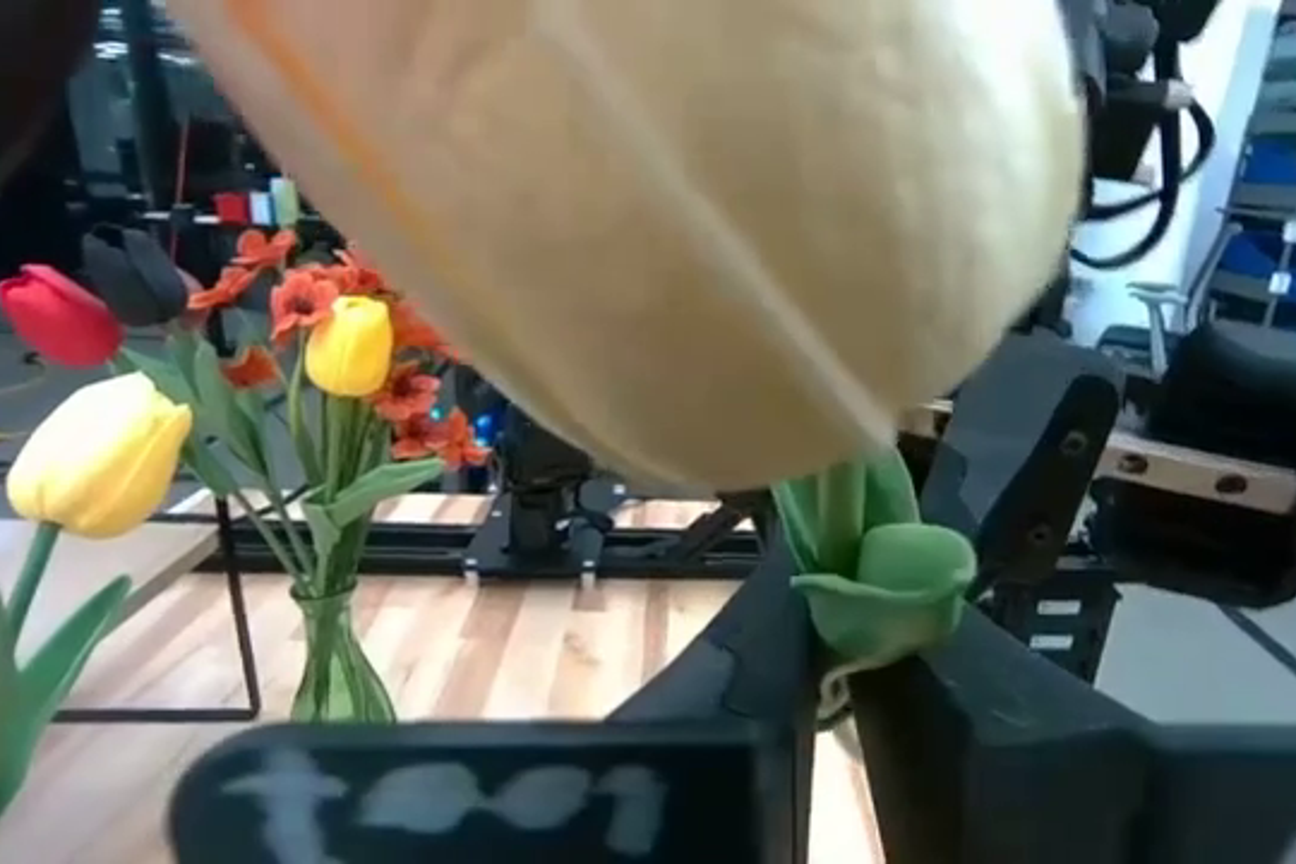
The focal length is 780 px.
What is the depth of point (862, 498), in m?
0.084
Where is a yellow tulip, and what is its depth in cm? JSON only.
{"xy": [92, 476], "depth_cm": 20.8}
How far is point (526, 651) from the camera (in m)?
0.636
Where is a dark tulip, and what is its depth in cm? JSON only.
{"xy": [133, 277], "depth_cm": 35.5}
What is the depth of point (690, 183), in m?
0.060
